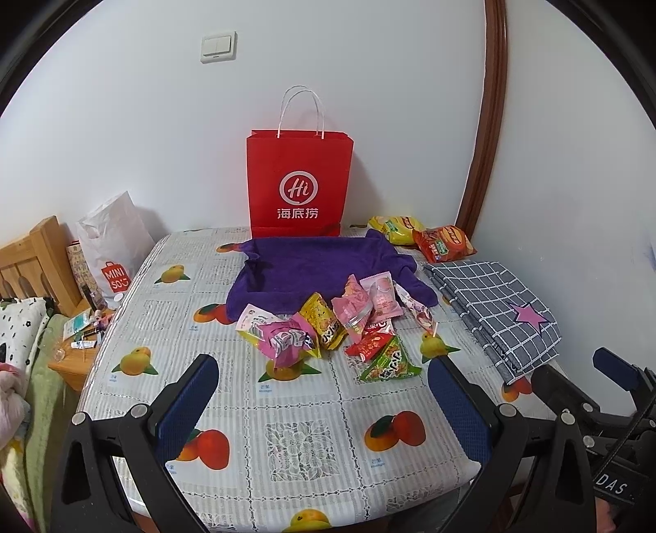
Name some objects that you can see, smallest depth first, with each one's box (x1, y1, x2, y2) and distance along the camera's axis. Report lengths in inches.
- pink snack bag: [257, 313, 318, 367], 12.1 in
- green snack bag: [360, 336, 421, 382], 12.4 in
- red snack bag: [345, 333, 394, 362], 12.9 in
- folded checkered cloth: [424, 260, 561, 384], 14.5 in
- yellow snack bag: [299, 292, 346, 350], 14.6 in
- pink snack bag: [331, 274, 373, 342], 14.8 in
- red snack bag: [363, 319, 396, 336], 15.3 in
- pink snack bag: [394, 283, 437, 336], 16.1 in
- pink snack bag: [360, 271, 403, 322], 16.2 in
- purple towel: [227, 230, 437, 321], 20.1 in
- red paper bag: [246, 86, 353, 237], 20.5 in
- red snack bag: [412, 226, 477, 263], 24.3 in
- yellow snack bag: [369, 216, 425, 246], 25.7 in

